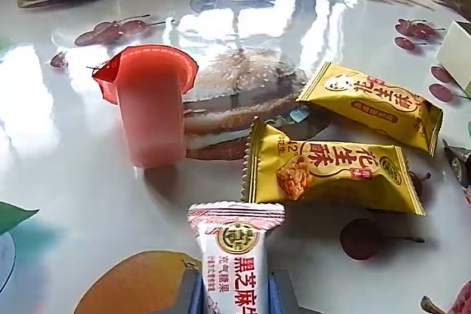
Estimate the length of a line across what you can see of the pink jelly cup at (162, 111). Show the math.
Physical span ≈ 5.3 cm
Opposite edges: (133, 45), (183, 157)
Span in pixels = sqrt((183 - 133)^2 + (157 - 45)^2) = 123 px
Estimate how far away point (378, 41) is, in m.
0.242
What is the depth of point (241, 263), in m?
0.117
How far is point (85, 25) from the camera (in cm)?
22.5
